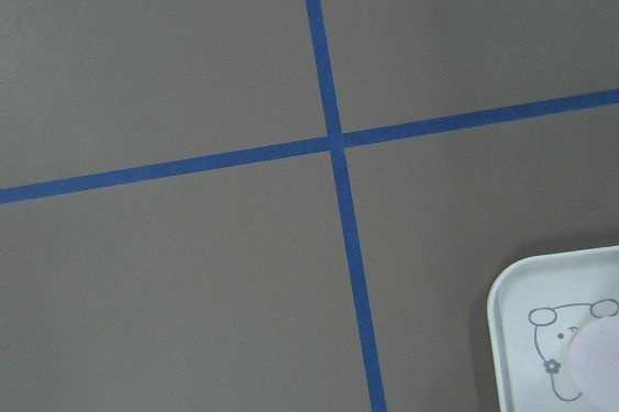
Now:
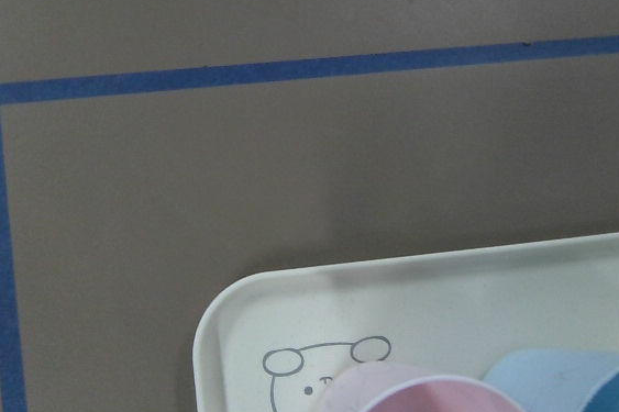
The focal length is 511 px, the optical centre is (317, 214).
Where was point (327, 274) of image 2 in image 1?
[574, 256]
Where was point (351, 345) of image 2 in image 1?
[590, 305]
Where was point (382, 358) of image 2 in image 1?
[613, 314]
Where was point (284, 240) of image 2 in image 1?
[539, 232]
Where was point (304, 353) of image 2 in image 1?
[557, 310]
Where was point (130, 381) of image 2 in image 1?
[440, 329]
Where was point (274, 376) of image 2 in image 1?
[536, 326]
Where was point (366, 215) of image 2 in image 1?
[598, 213]
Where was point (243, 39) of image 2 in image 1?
[504, 88]
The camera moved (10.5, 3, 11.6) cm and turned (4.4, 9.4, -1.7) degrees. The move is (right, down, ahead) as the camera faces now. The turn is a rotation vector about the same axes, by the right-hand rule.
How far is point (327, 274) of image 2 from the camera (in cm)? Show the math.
In image 1: (574, 256)
Lens distortion: small
With the camera's turn undone = (574, 256) rotated by (-4.4, -9.4, 1.7) degrees = (476, 298)
Disparity in x = 476 - 327 = 149 px
Pixels from centre = 476 - 317 = 159 px
Depth = (focal length * move right - pixels from centre * move ahead) / disparity = (511 * 10.5 - 159 * 11.6) / 149 = (5365.5 - 1844.4) / 149 = 3521.1 / 149 = 23.6 cm
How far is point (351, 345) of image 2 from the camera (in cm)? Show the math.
In image 1: (590, 305)
Lens distortion: small
With the camera's turn undone = (590, 305) rotated by (-4.4, -9.4, 1.7) degrees = (490, 345)
Disparity in x = 490 - 351 = 139 px
Pixels from centre = 490 - 317 = 173 px
Depth = (focal length * move right - pixels from centre * move ahead) / disparity = (511 * 10.5 - 173 * 11.6) / 139 = (5365.5 - 2006.8) / 139 = 3358.7 / 139 = 24.2 cm
